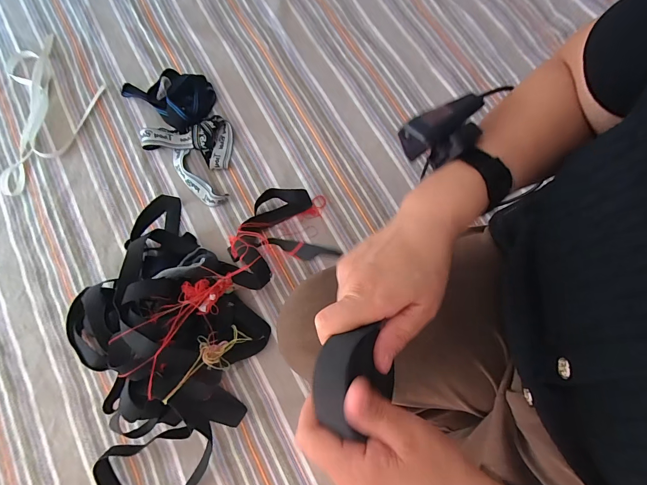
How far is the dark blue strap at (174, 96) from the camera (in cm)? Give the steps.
Edges: (126, 82), (194, 126)
True size ≈ 15.0 cm
Apparent size = √((194 − 126)² + (126 − 82)²) = 81 px
Focal length ≈ 330 px
Depth = focal length × true size ÷ apparent size = 330 × 15.0 ÷ 81 = 61.1 cm
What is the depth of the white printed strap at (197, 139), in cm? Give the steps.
Edges: (140, 142), (234, 142)
True size ≈ 16.6 cm
Apparent size = 234 − 140 = 94 px
Depth = focal length × true size ÷ apparent size = 330 × 16.6 ÷ 94 = 58.3 cm
